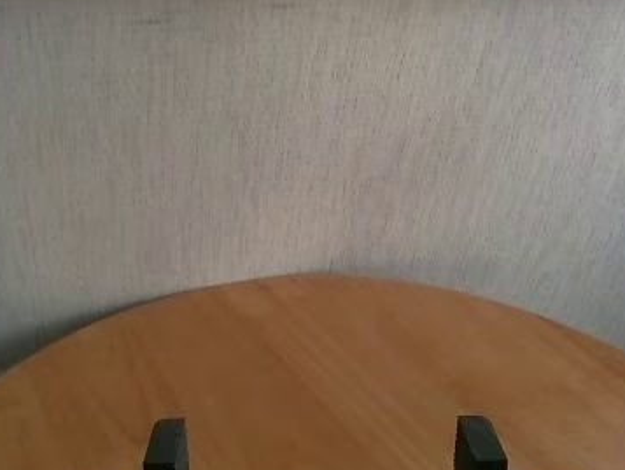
How far into the scene is point (18, 284), counting from the camera? I need it in centimetres. Approximately 45.9 cm.
What is the depth value of point (259, 2)? I need it in centimetres. Approximately 41.1 cm.
Please tell me the depth of point (606, 337) as seen from the camera. I need it in centimetres. Approximately 78.2 cm.
